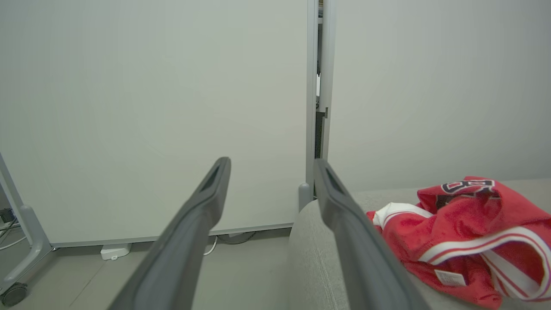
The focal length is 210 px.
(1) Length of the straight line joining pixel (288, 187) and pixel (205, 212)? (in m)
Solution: 0.683
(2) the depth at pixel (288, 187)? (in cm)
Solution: 74.7
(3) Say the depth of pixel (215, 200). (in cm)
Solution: 8.0
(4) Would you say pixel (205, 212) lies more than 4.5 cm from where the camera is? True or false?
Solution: True
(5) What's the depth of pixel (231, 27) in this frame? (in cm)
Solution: 55.8
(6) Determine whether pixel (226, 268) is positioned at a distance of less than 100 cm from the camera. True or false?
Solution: True
